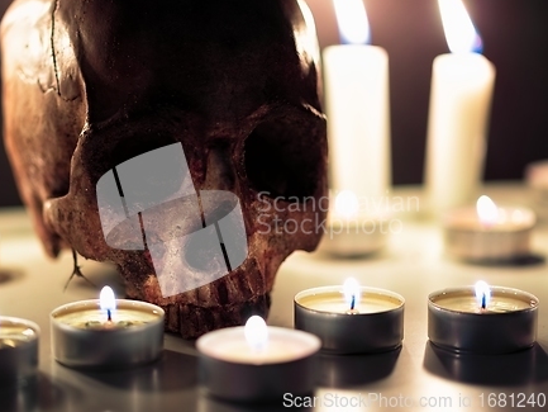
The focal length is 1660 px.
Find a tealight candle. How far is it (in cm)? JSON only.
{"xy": [257, 361], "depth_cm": 53.6}
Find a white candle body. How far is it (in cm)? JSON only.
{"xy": [457, 128], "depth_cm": 79.3}
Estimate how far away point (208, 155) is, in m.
0.595
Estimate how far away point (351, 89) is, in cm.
76.3
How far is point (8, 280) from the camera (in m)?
0.691
